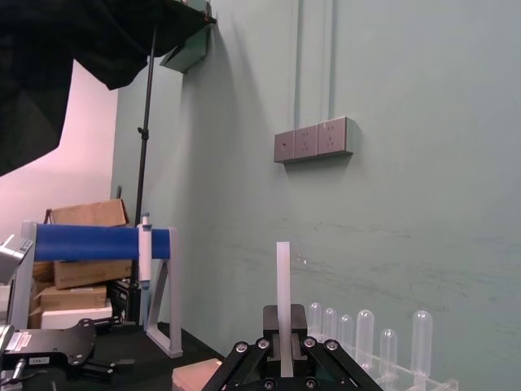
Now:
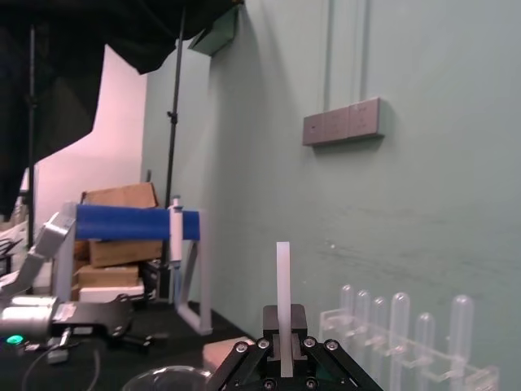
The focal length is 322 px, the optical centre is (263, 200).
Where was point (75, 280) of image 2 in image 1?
[36, 304]
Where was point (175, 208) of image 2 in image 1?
[144, 227]
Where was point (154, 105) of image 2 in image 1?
[125, 120]
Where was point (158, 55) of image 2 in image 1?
[128, 71]
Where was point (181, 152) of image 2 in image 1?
[153, 168]
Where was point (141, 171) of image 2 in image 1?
[111, 187]
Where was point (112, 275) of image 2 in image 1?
[78, 297]
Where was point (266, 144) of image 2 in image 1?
[238, 161]
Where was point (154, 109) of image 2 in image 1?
[125, 124]
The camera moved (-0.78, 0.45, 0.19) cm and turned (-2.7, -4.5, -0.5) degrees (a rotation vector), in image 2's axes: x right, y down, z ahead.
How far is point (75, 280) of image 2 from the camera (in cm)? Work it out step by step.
Same point in image 1: (36, 304)
Lens distortion: small
Corrected for the turn = (36, 304) rotated by (2.7, 4.5, 0.5) degrees = (74, 281)
Shift in x = 74 - 75 = -1 px, too small to triangulate
Estimated depth ≈ 173.2 cm
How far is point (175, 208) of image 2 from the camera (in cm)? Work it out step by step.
Same point in image 1: (144, 227)
Lens distortion: small
Corrected for the turn = (144, 227) rotated by (2.7, 4.5, 0.5) degrees = (172, 210)
Shift in x = 172 - 175 = -3 px, too small to triangulate
Estimated depth ≈ 70.2 cm
